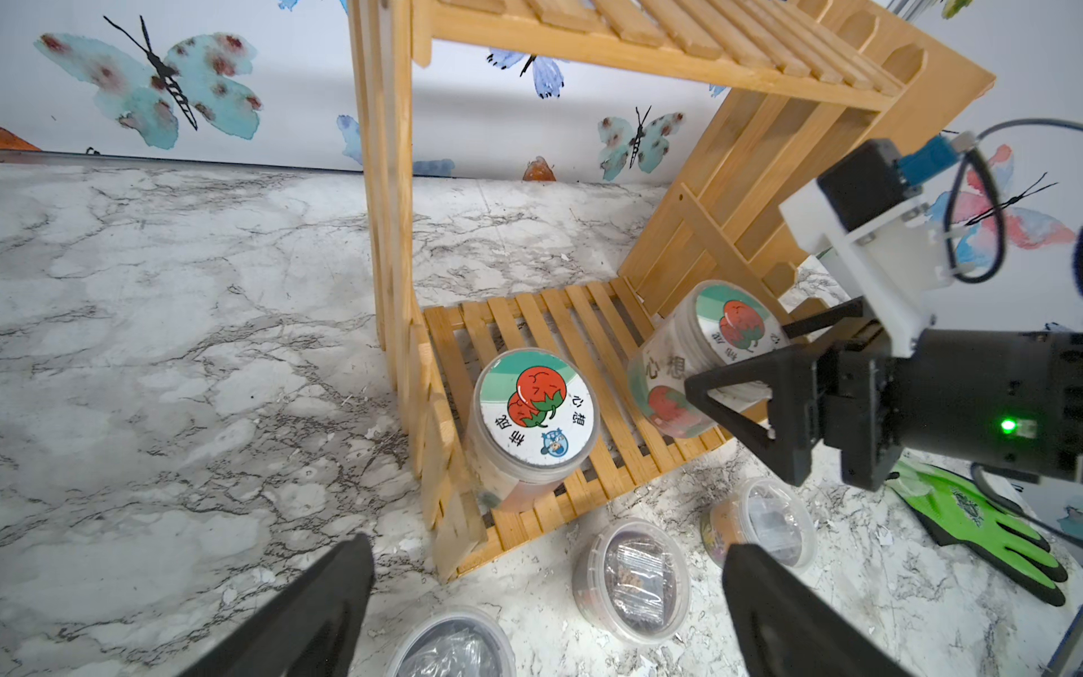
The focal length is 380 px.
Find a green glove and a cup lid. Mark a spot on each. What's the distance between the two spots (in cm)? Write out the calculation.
Green glove: pixel (956, 515), depth ≈ 42.9 cm
Cup lid: pixel (536, 403), depth ≈ 23.9 cm
Difference across the image ≈ 49.5 cm
Depth difference = 42.9 - 23.9 = 19.0 cm
Distance = sqrt(difference across the image^2 + depth difference^2) = sqrt(49.5^2 + 19.0^2) = 53.0 cm
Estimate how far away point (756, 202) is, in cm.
31.1
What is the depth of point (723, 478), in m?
0.38
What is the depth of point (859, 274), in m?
0.18
